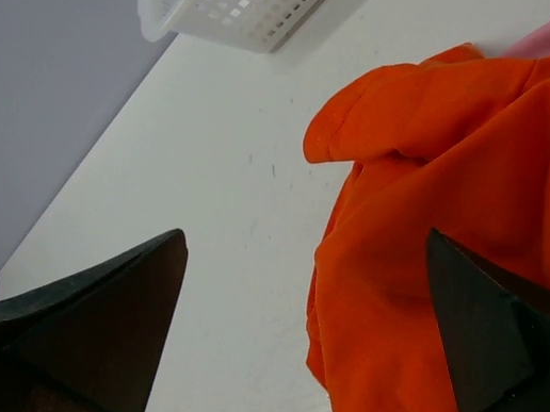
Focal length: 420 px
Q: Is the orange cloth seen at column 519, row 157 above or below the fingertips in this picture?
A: above
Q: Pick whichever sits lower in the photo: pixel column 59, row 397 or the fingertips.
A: pixel column 59, row 397
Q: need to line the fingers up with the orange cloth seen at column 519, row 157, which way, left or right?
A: right
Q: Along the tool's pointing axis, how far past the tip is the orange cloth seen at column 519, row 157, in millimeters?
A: approximately 18 mm
